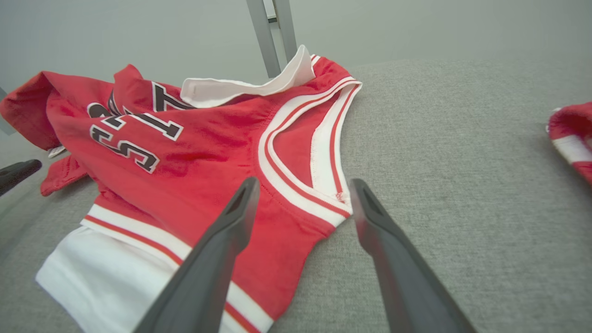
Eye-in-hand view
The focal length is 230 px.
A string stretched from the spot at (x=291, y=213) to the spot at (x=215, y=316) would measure 8 centimeters.
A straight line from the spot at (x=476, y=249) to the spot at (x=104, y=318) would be 20 centimeters long.
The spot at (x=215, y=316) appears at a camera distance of 6 centimeters.
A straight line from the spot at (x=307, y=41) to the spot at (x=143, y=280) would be 60 centimeters long.
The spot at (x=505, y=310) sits 9 centimeters from the camera.
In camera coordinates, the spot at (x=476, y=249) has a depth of 11 centimeters.
